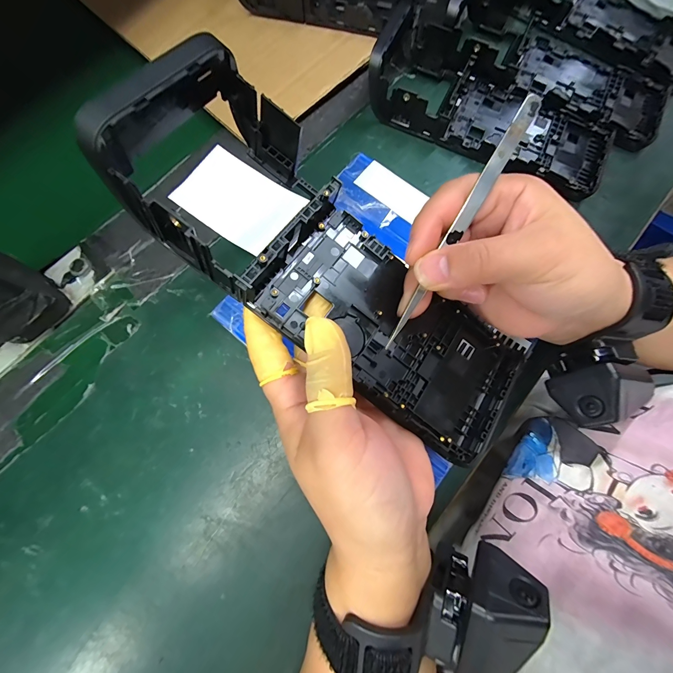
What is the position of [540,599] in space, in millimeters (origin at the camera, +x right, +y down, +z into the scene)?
(84, 109, 129)

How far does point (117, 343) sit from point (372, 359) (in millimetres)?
200

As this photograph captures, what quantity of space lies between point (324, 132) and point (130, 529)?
1.140 feet

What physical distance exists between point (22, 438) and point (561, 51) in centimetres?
57.7

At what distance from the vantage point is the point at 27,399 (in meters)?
0.228

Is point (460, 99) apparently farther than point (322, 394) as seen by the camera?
Yes

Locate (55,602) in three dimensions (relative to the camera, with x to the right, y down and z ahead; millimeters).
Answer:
(-181, 172, 202)

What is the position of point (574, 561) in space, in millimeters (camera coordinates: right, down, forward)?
(117, 111, 153)

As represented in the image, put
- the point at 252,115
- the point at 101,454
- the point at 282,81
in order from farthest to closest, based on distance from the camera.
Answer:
the point at 282,81
the point at 101,454
the point at 252,115

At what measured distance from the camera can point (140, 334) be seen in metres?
0.239

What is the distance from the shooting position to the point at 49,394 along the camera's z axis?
0.229 metres

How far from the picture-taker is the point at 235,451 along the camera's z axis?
0.726 ft

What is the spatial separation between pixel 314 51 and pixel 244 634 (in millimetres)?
465

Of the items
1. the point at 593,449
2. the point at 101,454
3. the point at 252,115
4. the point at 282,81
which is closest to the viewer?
the point at 252,115

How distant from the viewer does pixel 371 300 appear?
0.551 ft

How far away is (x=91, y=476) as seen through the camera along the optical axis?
0.218 m

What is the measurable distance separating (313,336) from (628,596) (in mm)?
178

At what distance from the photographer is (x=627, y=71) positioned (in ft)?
0.991

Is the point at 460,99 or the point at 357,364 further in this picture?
the point at 460,99

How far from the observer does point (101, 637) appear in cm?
19.7

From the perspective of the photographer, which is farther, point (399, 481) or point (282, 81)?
point (282, 81)

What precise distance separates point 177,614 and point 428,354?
0.751 feet

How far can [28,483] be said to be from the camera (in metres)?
0.216
